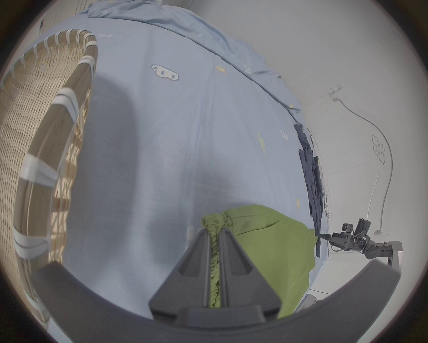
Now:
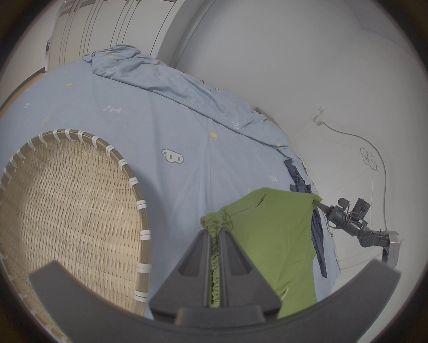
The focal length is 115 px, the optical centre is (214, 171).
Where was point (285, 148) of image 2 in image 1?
[297, 112]
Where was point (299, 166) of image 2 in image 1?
[308, 136]
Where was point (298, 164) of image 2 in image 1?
[307, 133]
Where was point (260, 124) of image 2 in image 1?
[275, 78]
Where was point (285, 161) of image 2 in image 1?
[295, 126]
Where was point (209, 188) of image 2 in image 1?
[210, 115]
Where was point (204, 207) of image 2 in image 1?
[199, 134]
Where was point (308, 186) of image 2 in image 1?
[315, 158]
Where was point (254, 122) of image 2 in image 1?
[268, 73]
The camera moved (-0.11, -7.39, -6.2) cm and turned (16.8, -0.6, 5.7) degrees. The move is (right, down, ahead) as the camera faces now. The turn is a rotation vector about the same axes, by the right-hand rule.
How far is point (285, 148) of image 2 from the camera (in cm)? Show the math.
Same point in image 1: (297, 112)
Lens distortion: too large to triangulate
Depth ≈ 72.7 cm
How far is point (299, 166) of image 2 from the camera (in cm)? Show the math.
Same point in image 1: (308, 136)
Lens distortion: too large to triangulate
Depth ≈ 86.1 cm
